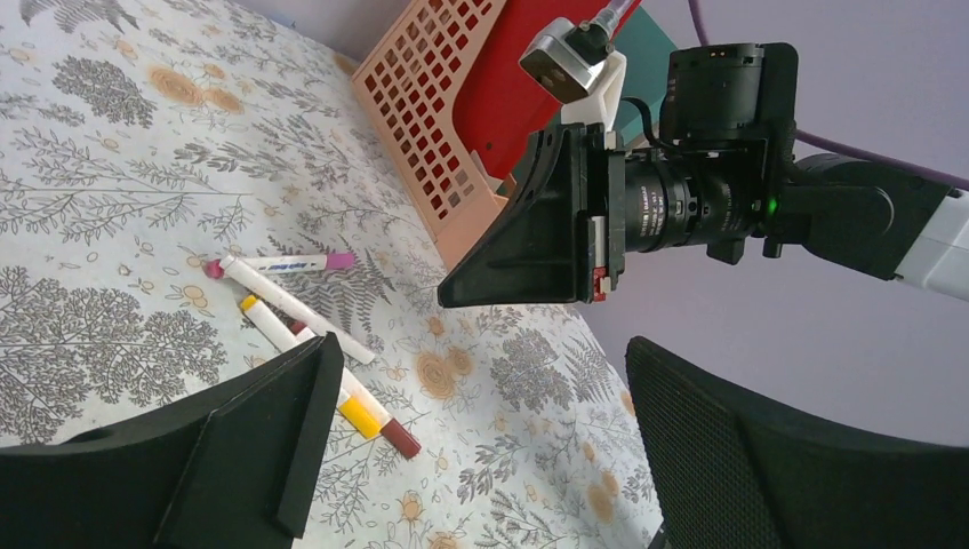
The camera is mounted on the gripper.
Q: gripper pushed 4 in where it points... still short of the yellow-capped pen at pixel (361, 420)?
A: nope
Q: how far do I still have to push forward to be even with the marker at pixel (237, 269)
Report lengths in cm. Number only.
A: 12.8
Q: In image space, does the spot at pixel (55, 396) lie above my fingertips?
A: nope
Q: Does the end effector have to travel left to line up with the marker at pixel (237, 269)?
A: yep
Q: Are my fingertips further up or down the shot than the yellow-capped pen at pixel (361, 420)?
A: up
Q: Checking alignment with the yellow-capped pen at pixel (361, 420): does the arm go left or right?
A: left
